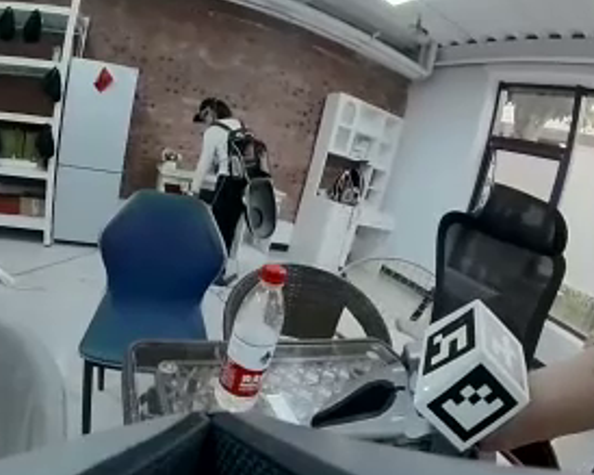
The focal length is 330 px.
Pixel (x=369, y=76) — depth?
about 403.9 cm
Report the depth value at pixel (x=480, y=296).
about 107.1 cm
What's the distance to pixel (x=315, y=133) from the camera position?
about 389.7 cm
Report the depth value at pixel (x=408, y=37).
about 387.0 cm
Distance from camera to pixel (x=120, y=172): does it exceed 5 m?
no
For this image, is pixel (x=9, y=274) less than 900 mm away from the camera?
no
